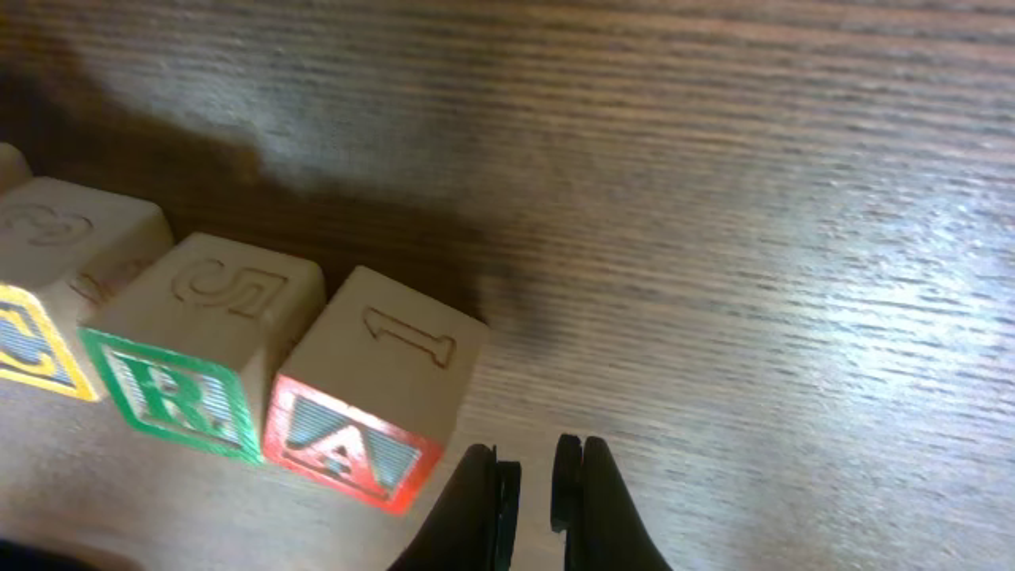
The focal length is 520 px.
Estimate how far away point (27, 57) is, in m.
0.09
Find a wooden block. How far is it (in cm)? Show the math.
Pixel: (83, 235)
Opposite edges: (46, 387), (93, 191)
Size in pixels = √((93 - 46)² + (387 - 191)²) = 202 px
Actual size ≈ 4.0 cm
Distance from the camera = focal length · actual size / size in pixels = 520 · 4.0 / 202 = 10.3 cm
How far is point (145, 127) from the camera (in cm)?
9.6
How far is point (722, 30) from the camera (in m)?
0.07
